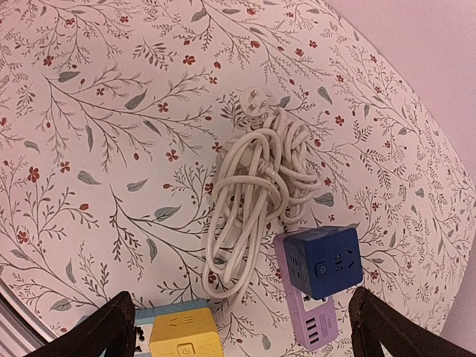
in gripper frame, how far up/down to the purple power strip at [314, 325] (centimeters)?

18.7 cm down

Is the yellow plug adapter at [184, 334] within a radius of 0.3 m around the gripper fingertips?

Yes

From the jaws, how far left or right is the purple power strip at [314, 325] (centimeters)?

9.1 cm to the right

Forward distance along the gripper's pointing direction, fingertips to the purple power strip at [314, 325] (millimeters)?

101 mm

